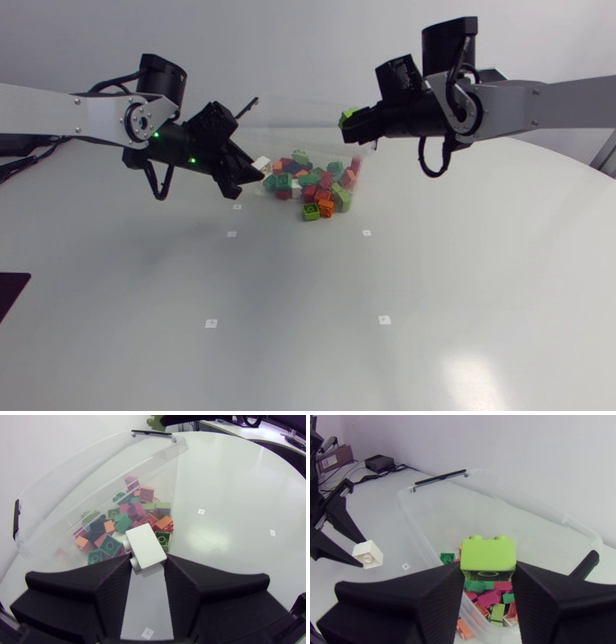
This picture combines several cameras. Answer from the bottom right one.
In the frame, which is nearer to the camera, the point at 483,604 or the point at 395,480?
the point at 483,604

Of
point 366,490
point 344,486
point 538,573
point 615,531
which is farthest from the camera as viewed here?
point 366,490

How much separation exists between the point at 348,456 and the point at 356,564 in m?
2.162

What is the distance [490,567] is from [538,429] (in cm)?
45.2

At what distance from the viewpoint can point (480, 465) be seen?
58.4 cm

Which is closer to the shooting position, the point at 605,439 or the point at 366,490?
the point at 605,439

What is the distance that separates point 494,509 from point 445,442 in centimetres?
43.1

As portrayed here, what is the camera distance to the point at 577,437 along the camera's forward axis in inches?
12.73

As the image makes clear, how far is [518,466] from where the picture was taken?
1.598 ft

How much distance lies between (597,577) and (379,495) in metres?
0.791

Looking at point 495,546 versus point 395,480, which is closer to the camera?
point 495,546

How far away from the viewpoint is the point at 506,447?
0.479 m

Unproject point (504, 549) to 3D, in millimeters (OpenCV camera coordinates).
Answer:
(22, 11, 95)

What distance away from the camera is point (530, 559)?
0.313m

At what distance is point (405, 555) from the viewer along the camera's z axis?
41.6 centimetres

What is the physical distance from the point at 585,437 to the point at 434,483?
1.238ft

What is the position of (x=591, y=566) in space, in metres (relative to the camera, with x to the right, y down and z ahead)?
(0.130, 0.041, 0.145)

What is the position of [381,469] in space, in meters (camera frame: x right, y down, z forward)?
(-0.466, -0.322, 0.873)

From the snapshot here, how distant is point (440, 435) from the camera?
24.87 inches

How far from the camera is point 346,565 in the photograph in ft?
1.273

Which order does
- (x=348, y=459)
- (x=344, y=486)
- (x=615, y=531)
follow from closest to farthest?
(x=344, y=486) → (x=615, y=531) → (x=348, y=459)

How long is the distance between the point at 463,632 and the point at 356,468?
1.229 m

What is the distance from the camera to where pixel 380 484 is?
75.1 cm
